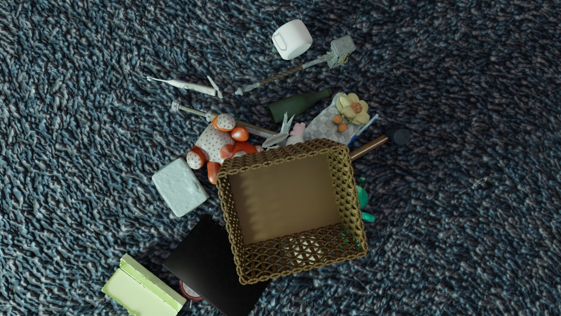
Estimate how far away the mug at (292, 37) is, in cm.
105.1
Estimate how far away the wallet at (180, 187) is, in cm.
101.1
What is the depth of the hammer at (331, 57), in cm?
104.5
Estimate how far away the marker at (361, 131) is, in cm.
108.0
